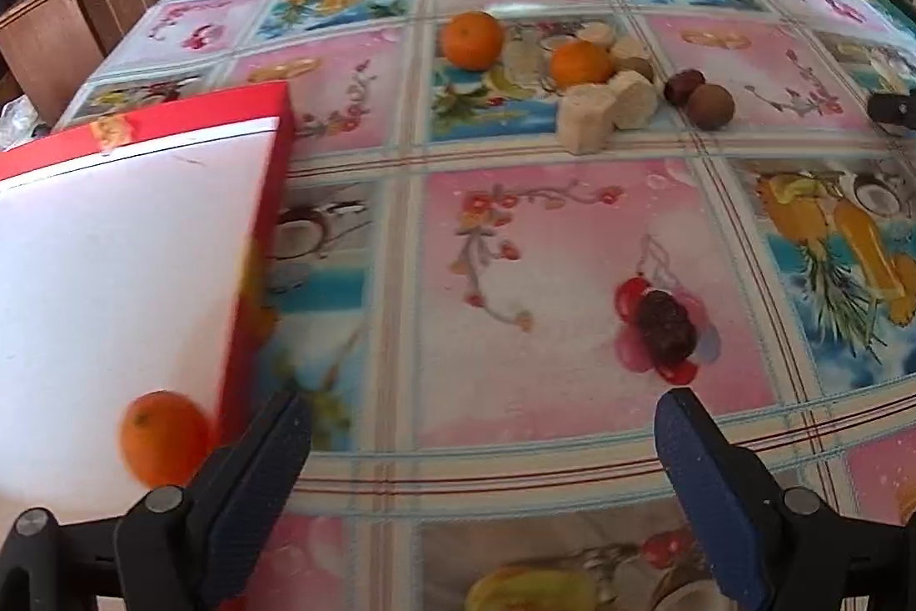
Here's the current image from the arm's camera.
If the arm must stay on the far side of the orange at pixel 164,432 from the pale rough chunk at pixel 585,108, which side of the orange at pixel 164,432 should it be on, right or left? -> left
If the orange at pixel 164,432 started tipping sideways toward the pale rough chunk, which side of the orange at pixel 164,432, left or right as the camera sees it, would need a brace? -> right
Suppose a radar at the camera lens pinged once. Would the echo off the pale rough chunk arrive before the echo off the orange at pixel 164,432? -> no
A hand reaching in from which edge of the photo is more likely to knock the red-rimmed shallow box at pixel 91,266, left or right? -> left
